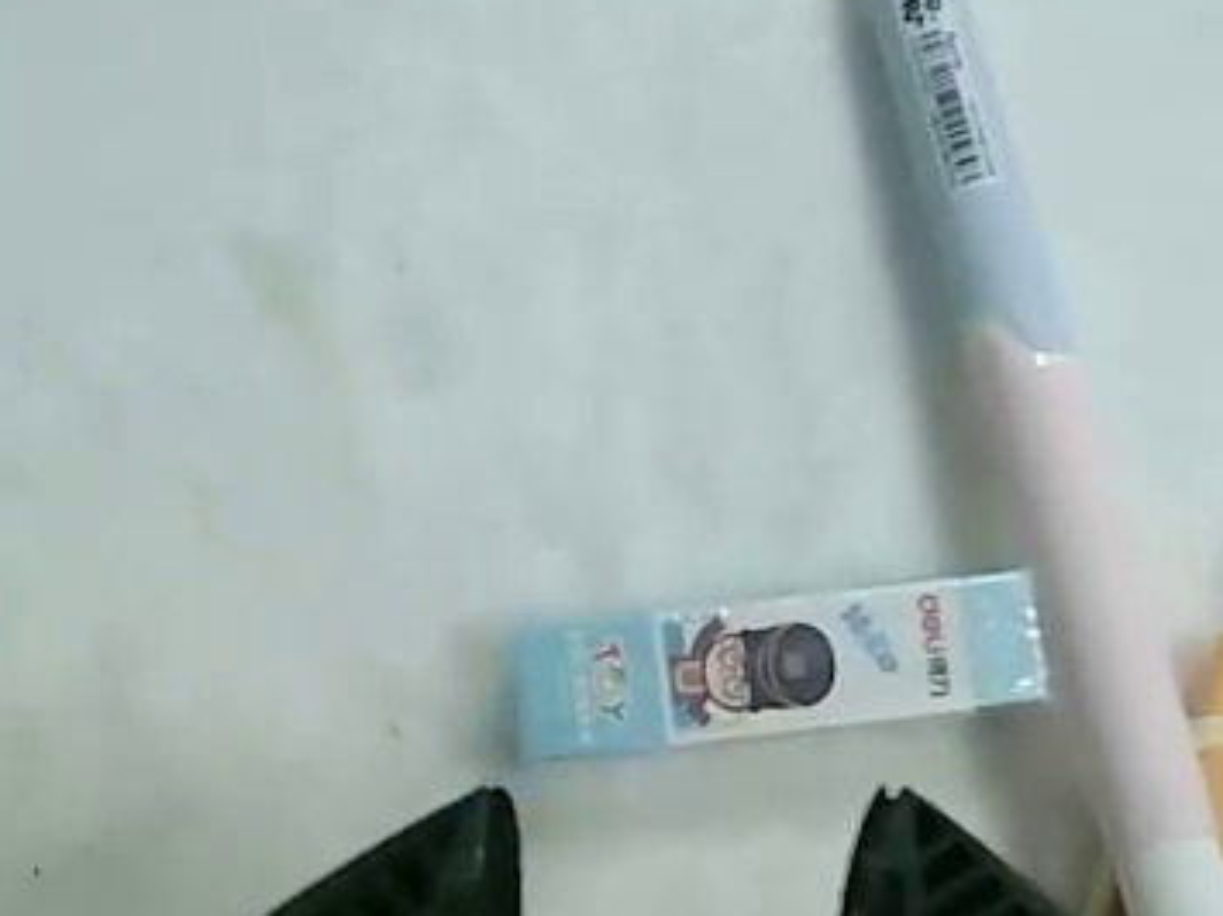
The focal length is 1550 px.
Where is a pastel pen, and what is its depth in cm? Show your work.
Position in the image: (1114, 673)
Endpoints: (998, 444), (1091, 417)
Size in the image = sqrt((1091 - 998)^2 + (444 - 417)^2) = 97 px
Actual size: about 1.1 cm
Distance from the camera = focal length * actual size / size in the image = 1550 * 1.1 / 97 = 17.6 cm
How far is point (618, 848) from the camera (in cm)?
19.1
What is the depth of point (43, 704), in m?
0.20
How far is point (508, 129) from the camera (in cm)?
21.0
